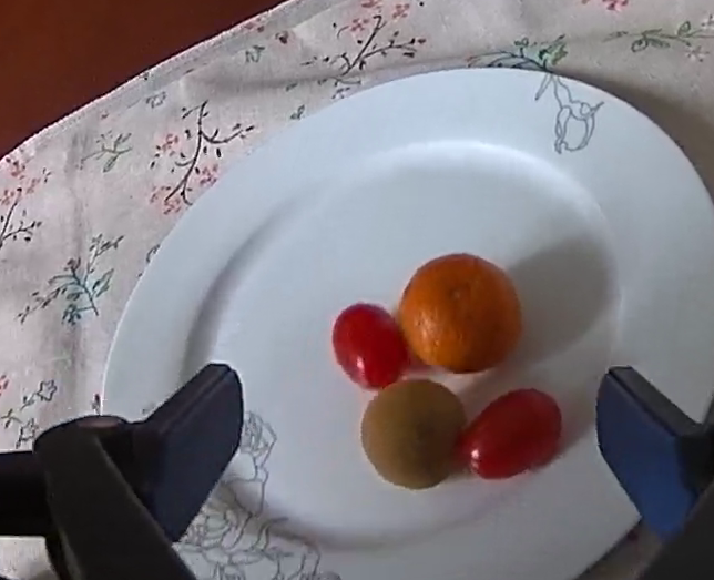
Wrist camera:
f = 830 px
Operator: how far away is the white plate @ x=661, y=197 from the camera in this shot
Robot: Depth: 9.0 inches.
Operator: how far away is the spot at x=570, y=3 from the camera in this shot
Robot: Depth: 12.4 inches.
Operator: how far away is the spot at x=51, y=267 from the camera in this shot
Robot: Depth: 14.2 inches.
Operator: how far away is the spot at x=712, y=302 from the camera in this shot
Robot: Depth: 8.0 inches.
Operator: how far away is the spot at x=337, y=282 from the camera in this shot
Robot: Depth: 10.9 inches.
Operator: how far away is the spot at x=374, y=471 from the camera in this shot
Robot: Depth: 9.1 inches.
